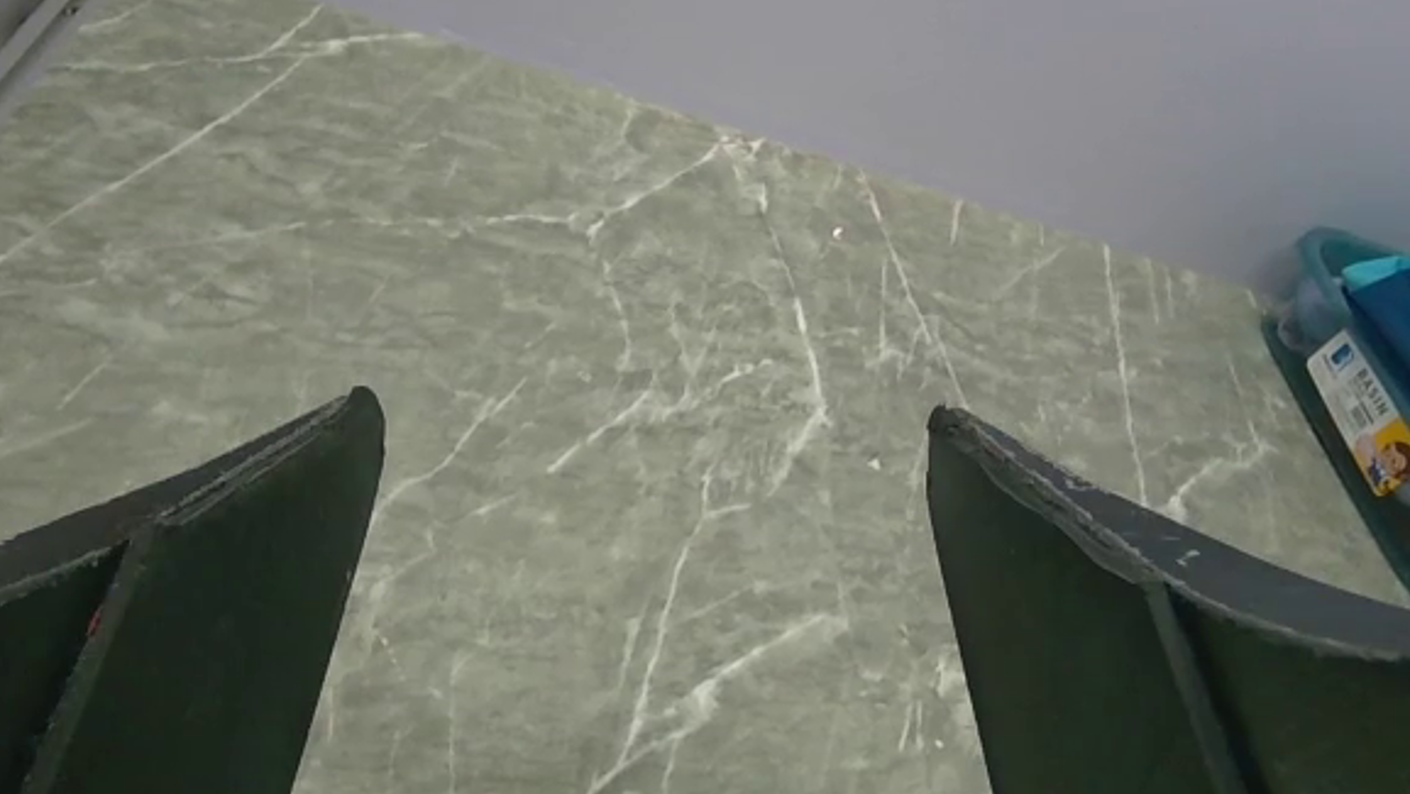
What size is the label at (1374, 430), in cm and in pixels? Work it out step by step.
Real size ~ 12.2 cm
Endpoints: (1327, 342), (1404, 484)
Apparent size = sqrt((1404 - 1327)**2 + (484 - 342)**2) = 162 px
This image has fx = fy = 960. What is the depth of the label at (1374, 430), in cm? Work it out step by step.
Distance from the camera = focal length * real size / apparent size = 960 * 12.2 / 162 = 72.3 cm
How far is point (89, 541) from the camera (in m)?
0.088
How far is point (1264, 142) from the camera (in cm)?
75.6
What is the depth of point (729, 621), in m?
0.459
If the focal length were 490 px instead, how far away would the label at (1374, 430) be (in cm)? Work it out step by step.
Distance from the camera = focal length * real size / apparent size = 490 * 12.2 / 162 = 36.9 cm
